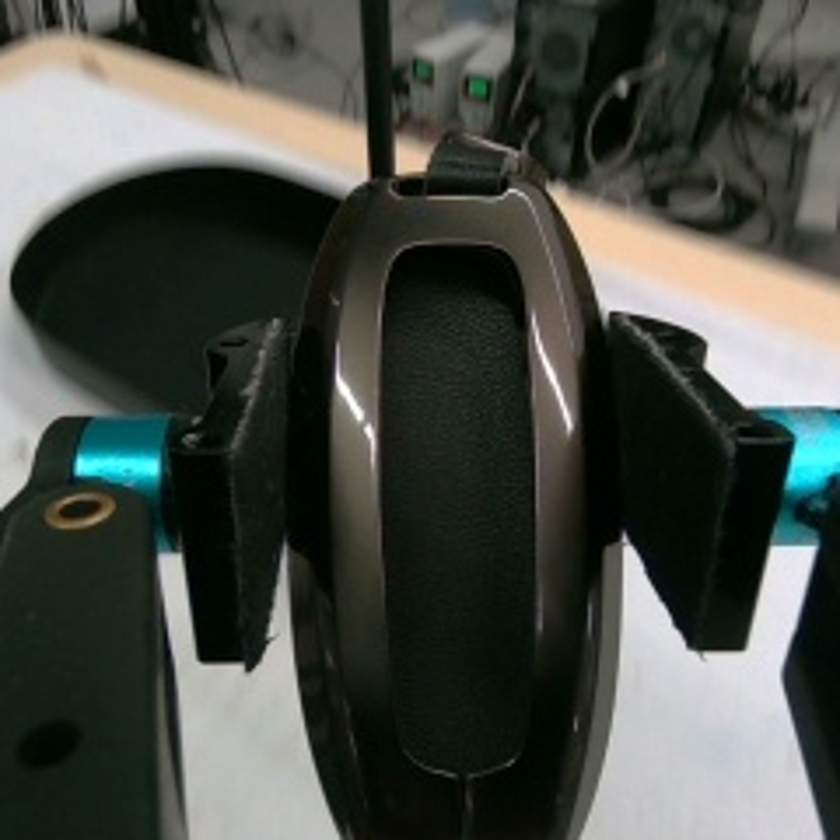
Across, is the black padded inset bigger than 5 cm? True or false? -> False.
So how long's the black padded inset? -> 6.5 cm.
